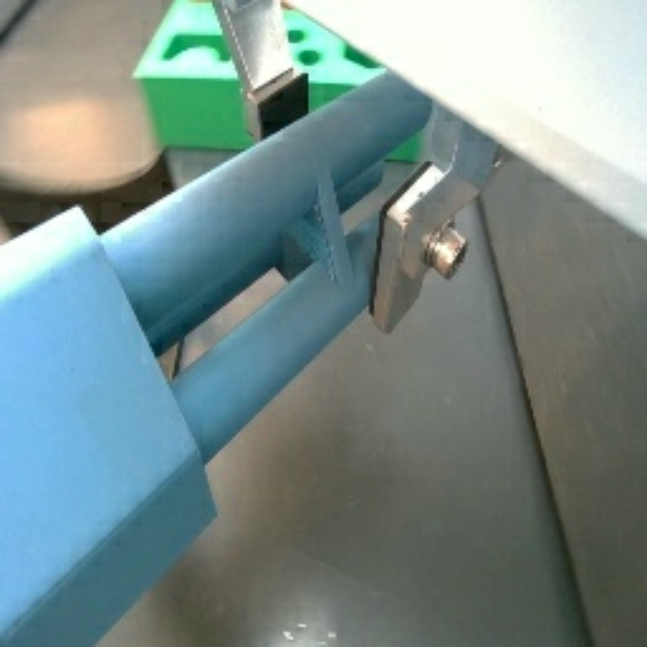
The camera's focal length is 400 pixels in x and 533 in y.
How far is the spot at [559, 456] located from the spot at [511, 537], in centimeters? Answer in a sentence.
The estimated distance from the spot at [511, 537] to the spot at [559, 456] is 4cm.

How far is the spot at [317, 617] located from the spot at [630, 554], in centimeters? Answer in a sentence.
The estimated distance from the spot at [630, 554] to the spot at [317, 617] is 13cm.

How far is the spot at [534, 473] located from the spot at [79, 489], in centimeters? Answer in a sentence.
The estimated distance from the spot at [79, 489] to the spot at [534, 473] is 21cm.

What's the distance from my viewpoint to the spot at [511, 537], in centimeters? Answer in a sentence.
Seen from the camera, the spot at [511, 537] lies at a depth of 19cm.

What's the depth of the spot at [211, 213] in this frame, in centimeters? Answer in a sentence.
Relative to the camera, the spot at [211, 213] sits at a depth of 9cm.

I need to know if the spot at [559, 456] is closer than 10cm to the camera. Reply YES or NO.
NO

